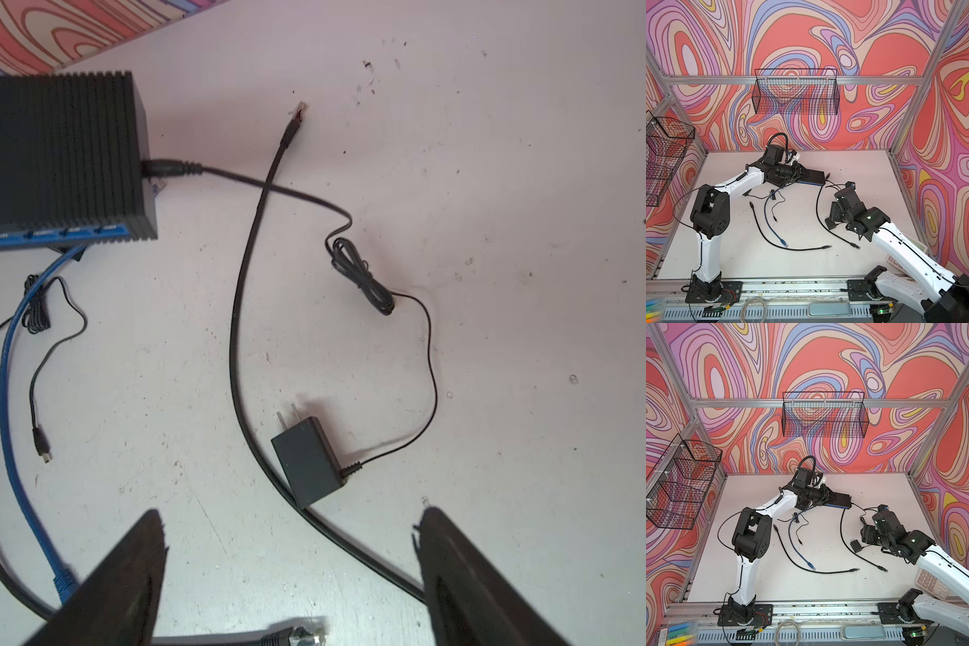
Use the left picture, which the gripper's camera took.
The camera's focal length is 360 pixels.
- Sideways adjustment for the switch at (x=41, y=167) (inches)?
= left by 4.0
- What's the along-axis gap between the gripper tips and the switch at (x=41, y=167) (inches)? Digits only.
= 4.1
